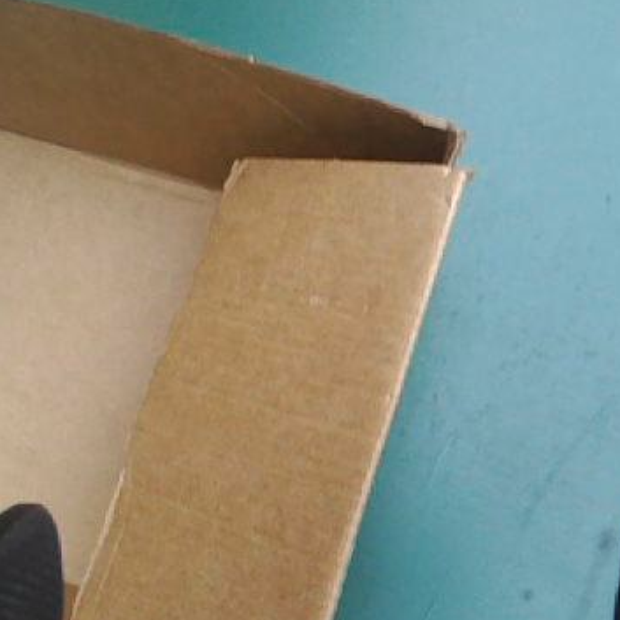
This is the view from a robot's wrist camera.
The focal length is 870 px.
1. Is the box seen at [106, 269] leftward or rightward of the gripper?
Left.
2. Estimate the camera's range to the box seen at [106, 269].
0.375 metres.
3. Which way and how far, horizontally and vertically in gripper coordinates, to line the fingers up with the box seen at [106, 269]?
Left: 0.100 metres; down: 0.030 metres.
